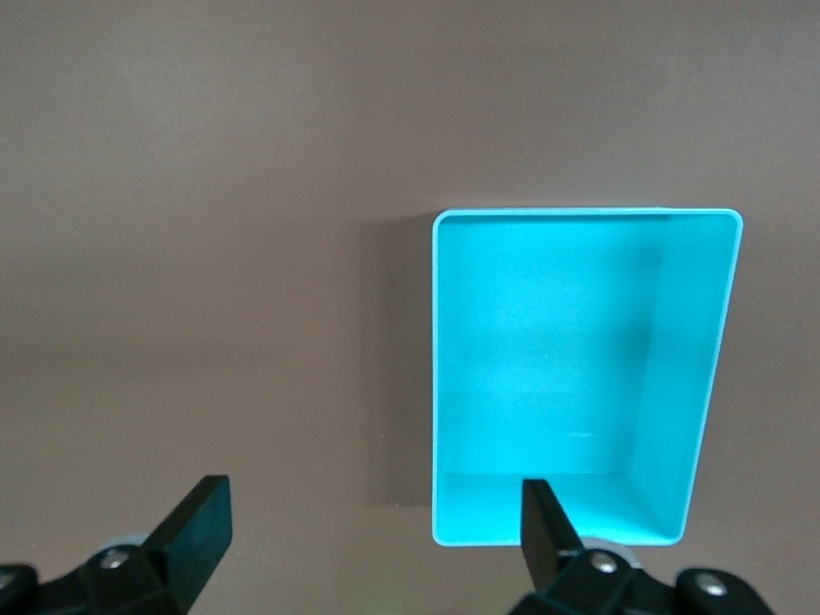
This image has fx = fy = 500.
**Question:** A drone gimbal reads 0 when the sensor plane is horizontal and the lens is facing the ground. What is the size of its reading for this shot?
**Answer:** 16°

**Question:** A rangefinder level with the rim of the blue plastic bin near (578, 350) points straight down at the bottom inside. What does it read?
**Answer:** 0.097 meters

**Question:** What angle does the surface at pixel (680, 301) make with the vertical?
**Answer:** 2°

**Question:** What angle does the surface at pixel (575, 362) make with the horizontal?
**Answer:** 1°

